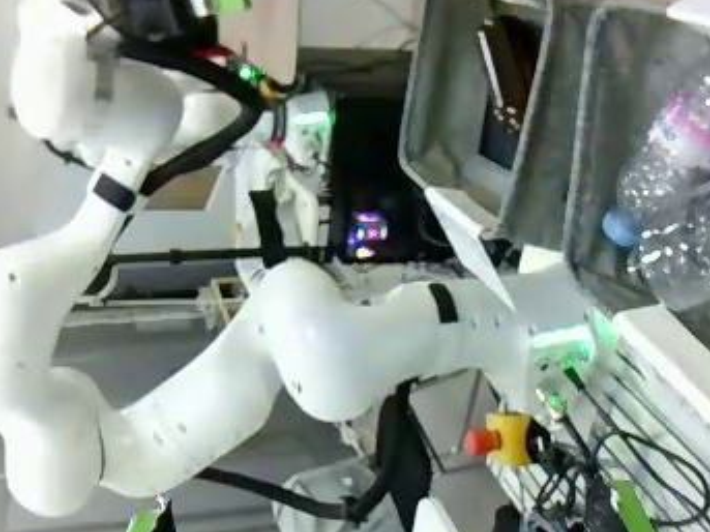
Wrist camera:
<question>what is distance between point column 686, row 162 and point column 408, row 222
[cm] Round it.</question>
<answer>185</answer>
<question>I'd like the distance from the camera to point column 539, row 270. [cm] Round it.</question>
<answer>93</answer>
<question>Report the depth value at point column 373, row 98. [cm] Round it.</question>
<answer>192</answer>
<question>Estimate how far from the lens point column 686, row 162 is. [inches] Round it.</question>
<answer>20</answer>
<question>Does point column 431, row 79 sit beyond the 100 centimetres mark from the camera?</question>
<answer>No.</answer>
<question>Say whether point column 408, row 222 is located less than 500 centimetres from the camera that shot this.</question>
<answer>Yes.</answer>
